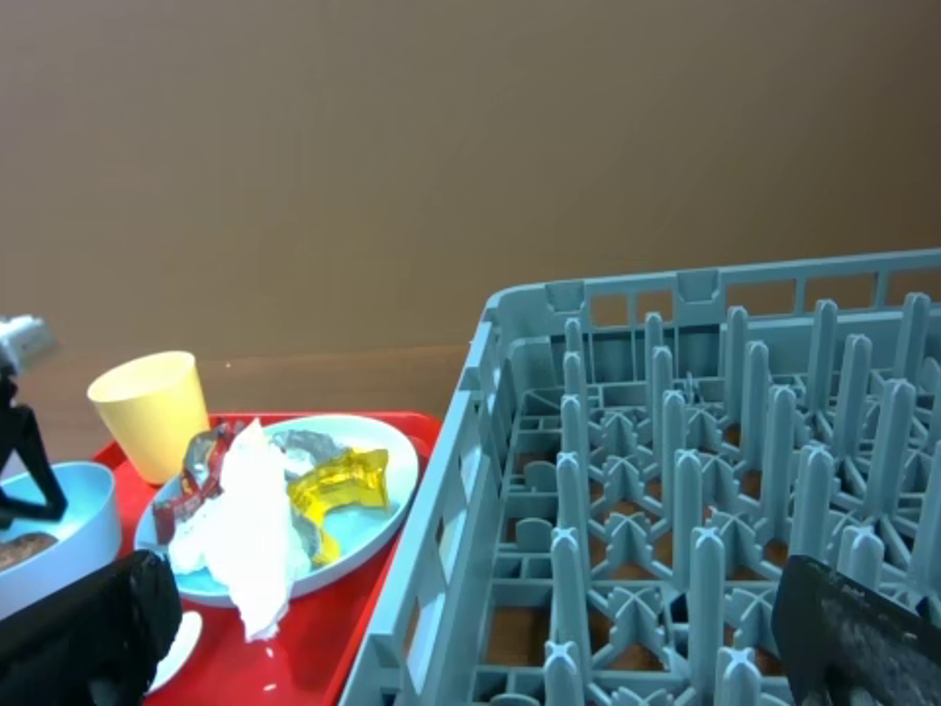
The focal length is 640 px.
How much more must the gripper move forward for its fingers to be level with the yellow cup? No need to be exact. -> 31 cm
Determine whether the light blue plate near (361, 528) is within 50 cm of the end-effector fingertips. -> yes
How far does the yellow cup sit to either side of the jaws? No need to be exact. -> 23 cm to the left
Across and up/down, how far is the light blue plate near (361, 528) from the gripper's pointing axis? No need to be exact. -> 7 cm to the left, 19 cm down
